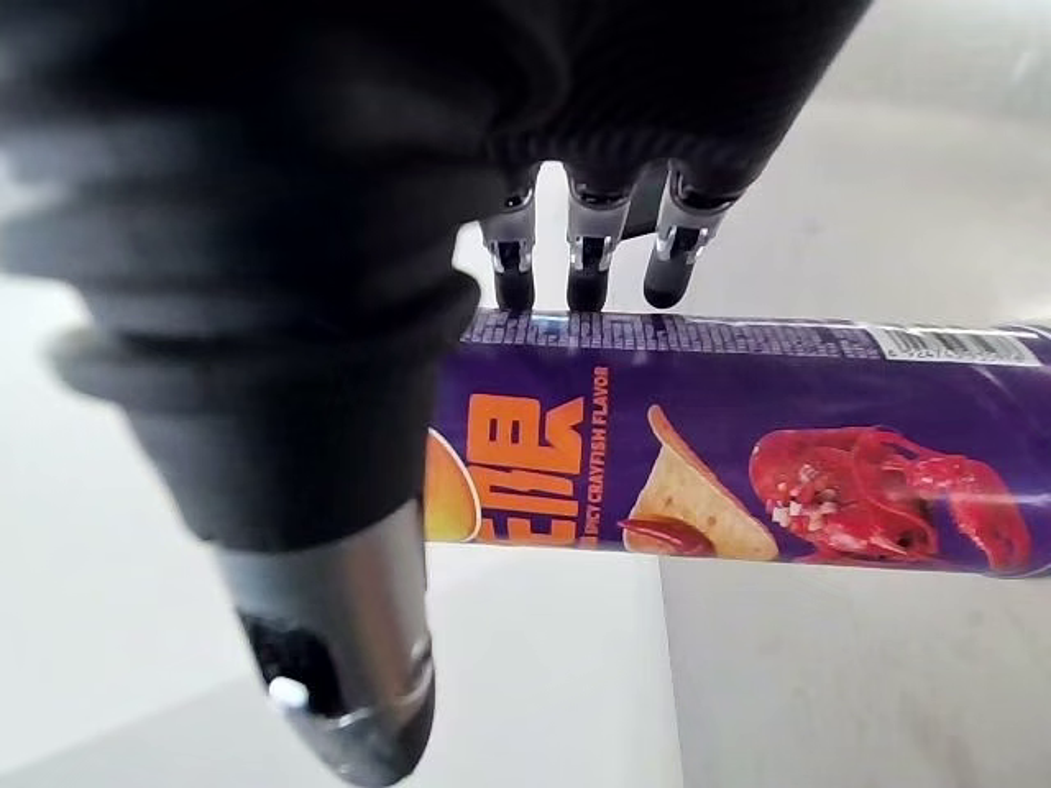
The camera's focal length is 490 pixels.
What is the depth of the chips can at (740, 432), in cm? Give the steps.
Actual span ≈ 6.2 cm
Opposite edges: (736, 556), (744, 320)
Apparent span = √((744 - 736)² + (556 - 320)²) = 236 px
Distance from the camera = focal length · actual span / apparent span = 490 · 6.2 / 236 = 12.9 cm
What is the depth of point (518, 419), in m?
0.12
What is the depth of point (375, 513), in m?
0.07
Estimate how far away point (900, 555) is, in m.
0.12
